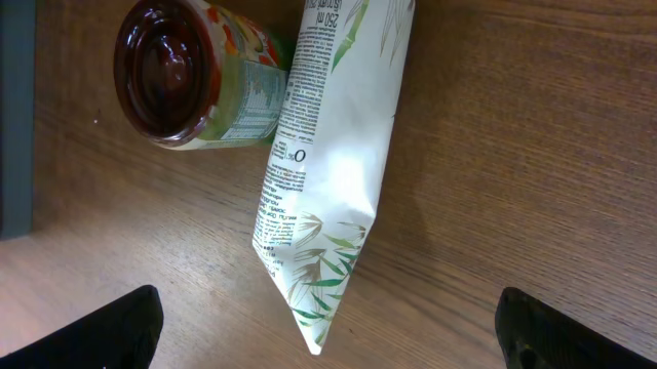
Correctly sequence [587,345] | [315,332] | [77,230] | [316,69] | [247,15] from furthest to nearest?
[77,230]
[247,15]
[315,332]
[316,69]
[587,345]

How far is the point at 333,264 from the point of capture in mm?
172

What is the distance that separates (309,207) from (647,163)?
0.489 ft

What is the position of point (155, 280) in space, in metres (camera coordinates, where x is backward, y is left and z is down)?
(-0.295, 0.152, 0.086)

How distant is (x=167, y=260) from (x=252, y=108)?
0.20 metres

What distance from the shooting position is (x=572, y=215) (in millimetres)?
155

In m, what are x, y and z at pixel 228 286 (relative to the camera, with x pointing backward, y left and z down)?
(-0.258, 0.075, 0.080)

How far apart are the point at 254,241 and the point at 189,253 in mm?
121

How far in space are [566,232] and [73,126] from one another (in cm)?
39.6

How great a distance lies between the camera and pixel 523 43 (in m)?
0.15

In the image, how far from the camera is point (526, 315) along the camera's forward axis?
3.19 inches

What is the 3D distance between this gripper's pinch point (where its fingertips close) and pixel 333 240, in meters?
0.08

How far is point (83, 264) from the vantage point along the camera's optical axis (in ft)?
1.13

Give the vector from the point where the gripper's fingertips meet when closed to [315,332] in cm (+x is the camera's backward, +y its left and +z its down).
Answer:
(-7.4, 0.5, 4.1)

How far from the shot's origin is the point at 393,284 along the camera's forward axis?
199 mm

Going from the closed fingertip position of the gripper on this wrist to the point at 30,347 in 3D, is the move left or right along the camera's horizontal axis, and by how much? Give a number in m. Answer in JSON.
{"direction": "left", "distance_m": 0.055}

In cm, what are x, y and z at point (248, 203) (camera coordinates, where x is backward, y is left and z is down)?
(-23.7, 5.5, 1.4)

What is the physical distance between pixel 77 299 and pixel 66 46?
26.0 cm

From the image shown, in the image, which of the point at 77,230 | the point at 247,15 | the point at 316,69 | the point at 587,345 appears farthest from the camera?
the point at 77,230

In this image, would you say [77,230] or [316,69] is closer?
[316,69]

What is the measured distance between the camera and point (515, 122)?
160 mm

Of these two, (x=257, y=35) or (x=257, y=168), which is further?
(x=257, y=168)

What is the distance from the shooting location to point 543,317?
0.07m

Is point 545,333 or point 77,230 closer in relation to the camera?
point 545,333

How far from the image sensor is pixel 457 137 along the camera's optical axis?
0.17m

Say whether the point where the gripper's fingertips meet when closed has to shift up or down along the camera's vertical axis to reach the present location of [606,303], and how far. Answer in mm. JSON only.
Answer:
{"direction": "down", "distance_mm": 22}

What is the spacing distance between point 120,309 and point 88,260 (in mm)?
327
